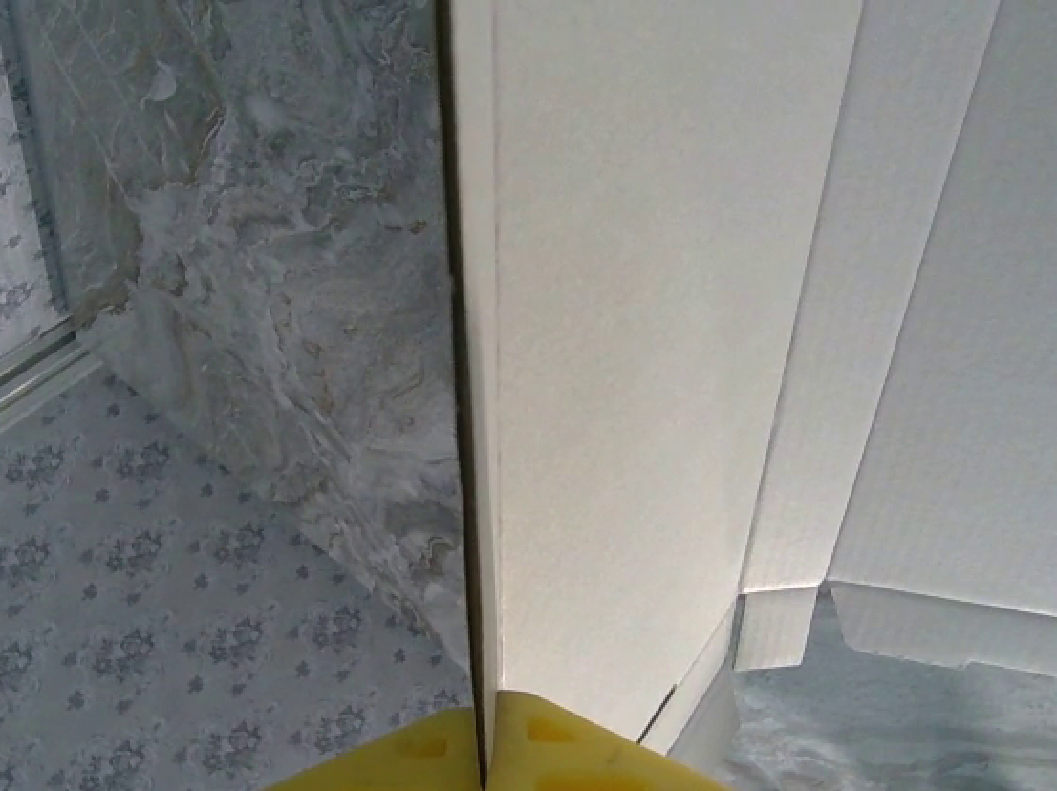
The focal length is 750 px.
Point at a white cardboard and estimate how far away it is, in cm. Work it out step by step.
Location: (874, 239)
Opposite edges: (807, 279), (905, 305)
Size in pixels = √((905 − 807)² + (305 − 279)²) = 101 px
True size ≈ 2.7 cm
Distance = focal length × true size ÷ size in pixels = 750 × 2.7 ÷ 101 = 20.0 cm
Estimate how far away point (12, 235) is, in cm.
55.1
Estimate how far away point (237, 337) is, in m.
0.49
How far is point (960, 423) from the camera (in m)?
0.20
